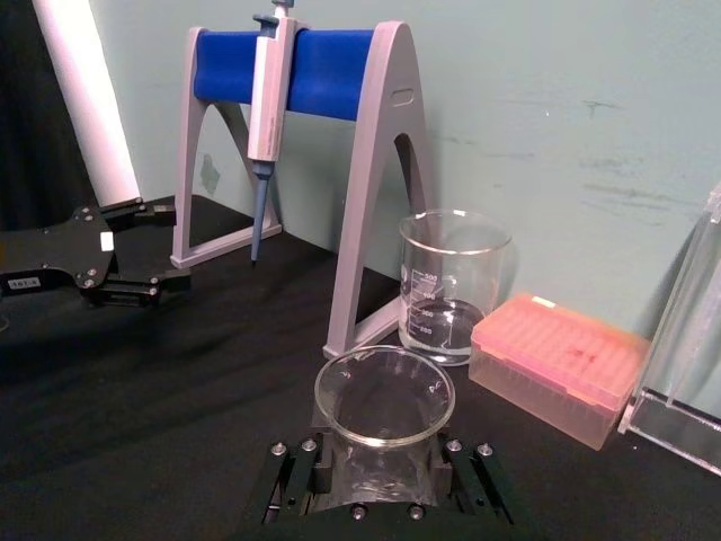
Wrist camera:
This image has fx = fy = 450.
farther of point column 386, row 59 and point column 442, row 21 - point column 442, row 21
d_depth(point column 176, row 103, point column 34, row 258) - 44.9 centimeters
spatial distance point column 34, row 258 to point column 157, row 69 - 58.0 centimeters
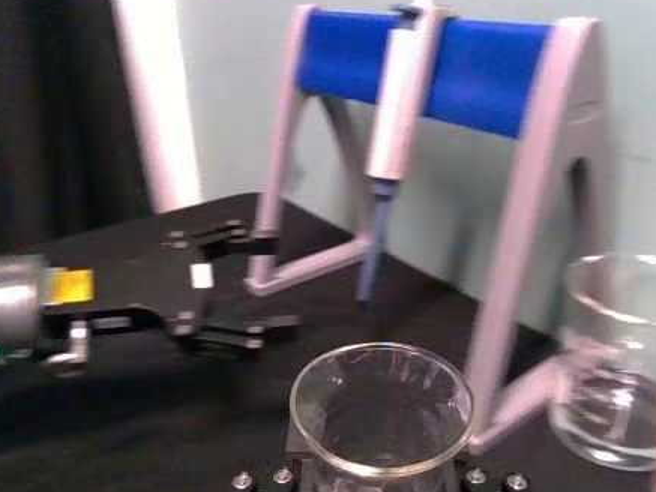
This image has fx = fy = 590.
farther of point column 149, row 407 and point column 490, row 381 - point column 149, row 407
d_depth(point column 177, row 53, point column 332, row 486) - 89.3 centimeters
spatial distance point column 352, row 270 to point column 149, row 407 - 26.8 centimeters
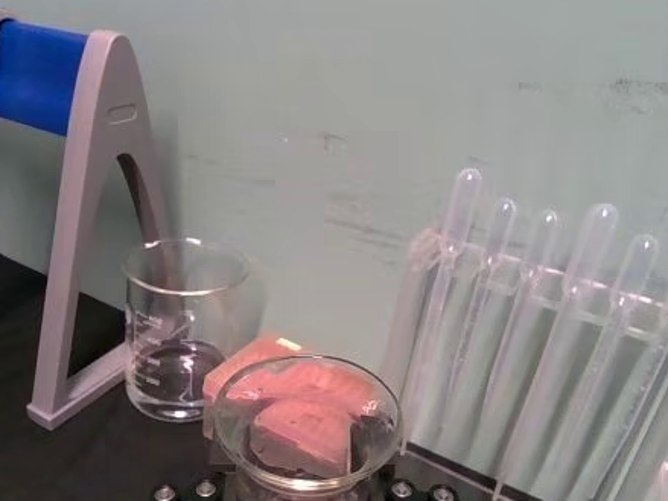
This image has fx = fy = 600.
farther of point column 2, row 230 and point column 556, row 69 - point column 2, row 230
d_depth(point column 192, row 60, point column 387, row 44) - 6.6 centimeters
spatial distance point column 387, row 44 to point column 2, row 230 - 48.1 centimeters
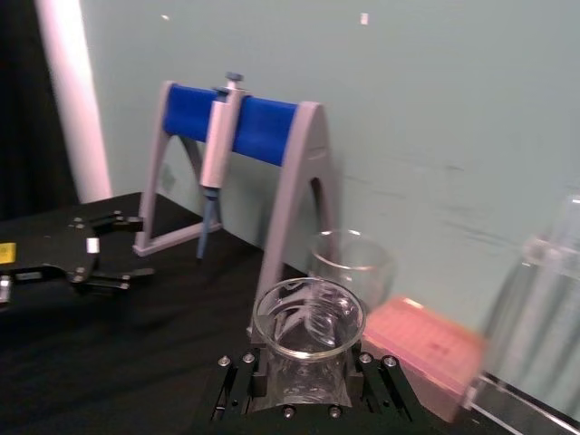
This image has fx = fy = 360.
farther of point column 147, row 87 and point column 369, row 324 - point column 147, row 87
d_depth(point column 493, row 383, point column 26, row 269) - 5.0 centimeters
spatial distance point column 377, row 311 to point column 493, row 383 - 14.1 centimeters
